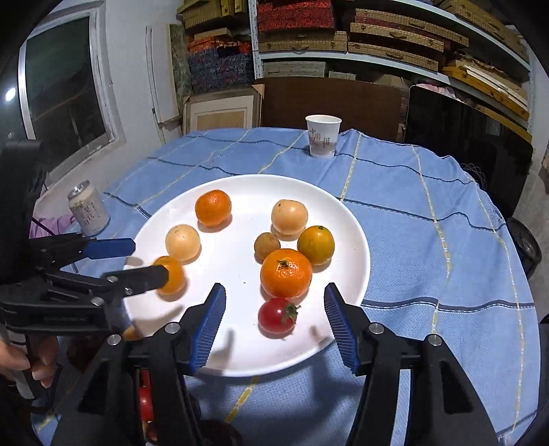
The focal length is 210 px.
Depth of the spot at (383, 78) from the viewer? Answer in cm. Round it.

86 centimetres

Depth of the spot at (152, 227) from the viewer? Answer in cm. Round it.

23 centimetres

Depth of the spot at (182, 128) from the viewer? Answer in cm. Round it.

142 centimetres

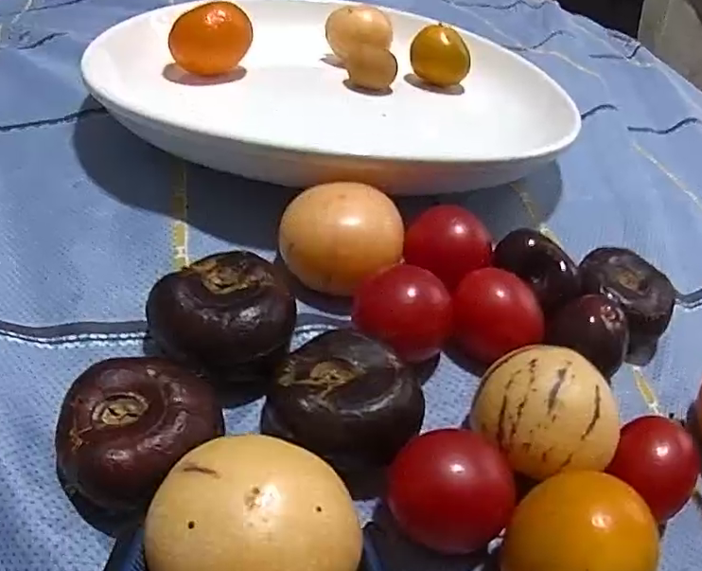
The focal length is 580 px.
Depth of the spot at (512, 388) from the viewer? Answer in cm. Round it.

14 centimetres

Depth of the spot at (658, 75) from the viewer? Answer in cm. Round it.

50 centimetres

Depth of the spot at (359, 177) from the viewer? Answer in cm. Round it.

20 centimetres

